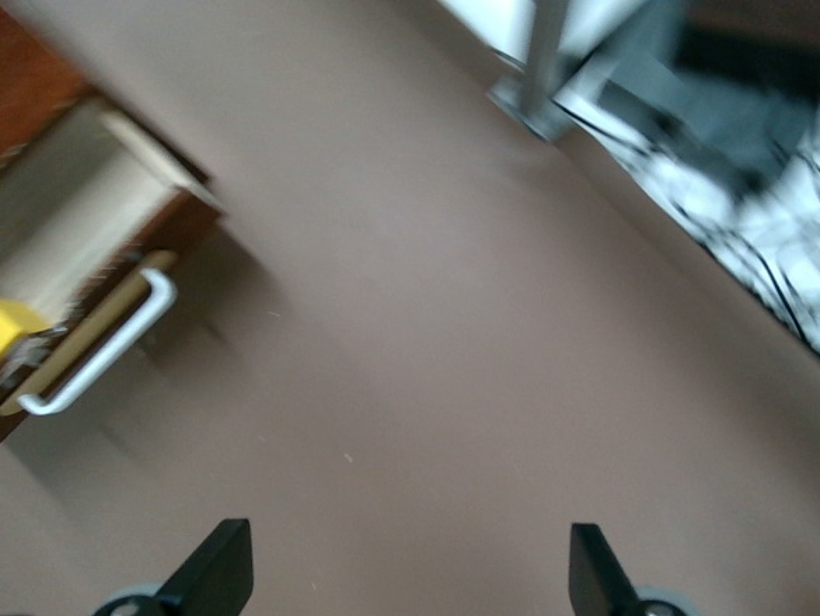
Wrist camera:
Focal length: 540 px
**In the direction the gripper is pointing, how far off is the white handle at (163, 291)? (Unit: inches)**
The axial distance from the jaws to the white handle at (163, 291) is 12.6 inches.

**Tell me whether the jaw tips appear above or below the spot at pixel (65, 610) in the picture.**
In the picture, the jaw tips are above the spot at pixel (65, 610).

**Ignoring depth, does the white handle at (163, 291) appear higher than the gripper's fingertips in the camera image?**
Yes.

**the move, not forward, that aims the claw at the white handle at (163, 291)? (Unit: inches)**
To face the white handle at (163, 291) head-on, the hand should translate 9.4 inches left and 2.6 inches up.

